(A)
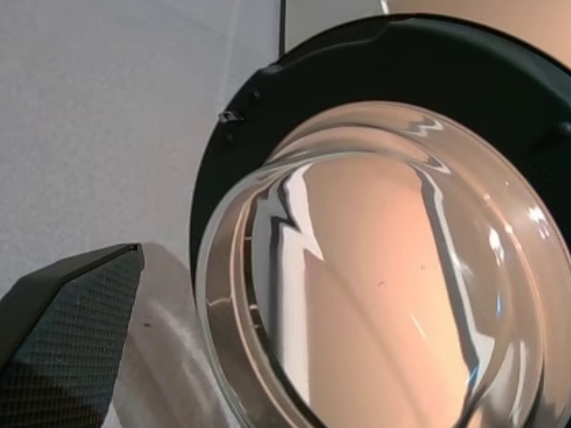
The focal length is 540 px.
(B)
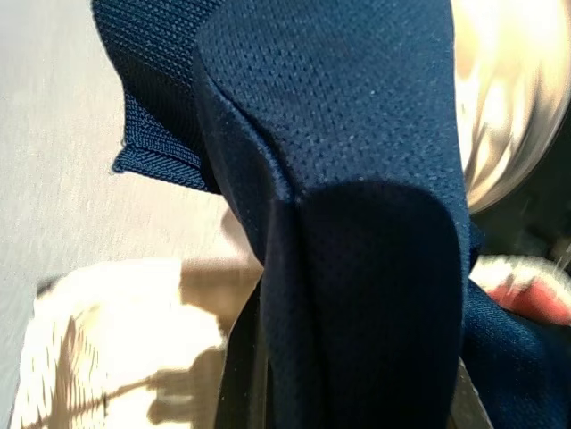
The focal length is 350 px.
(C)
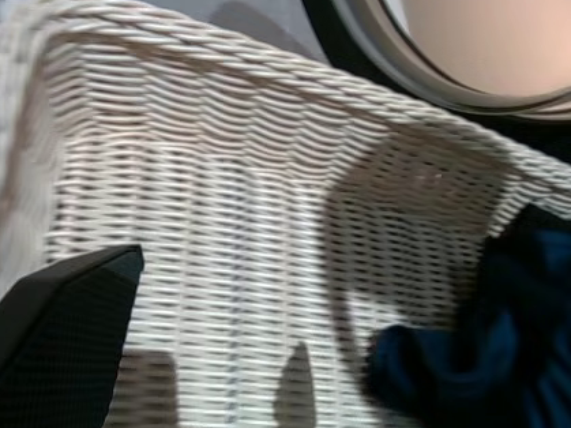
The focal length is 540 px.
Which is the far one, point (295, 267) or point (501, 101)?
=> point (501, 101)
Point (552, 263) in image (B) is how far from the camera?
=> 0.311 metres
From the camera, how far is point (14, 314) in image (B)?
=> 0.533 metres
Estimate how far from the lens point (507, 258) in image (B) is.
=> 0.332 metres
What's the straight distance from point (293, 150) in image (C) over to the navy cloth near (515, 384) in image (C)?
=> 0.151 metres
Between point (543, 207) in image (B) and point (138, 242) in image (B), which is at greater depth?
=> point (138, 242) in image (B)
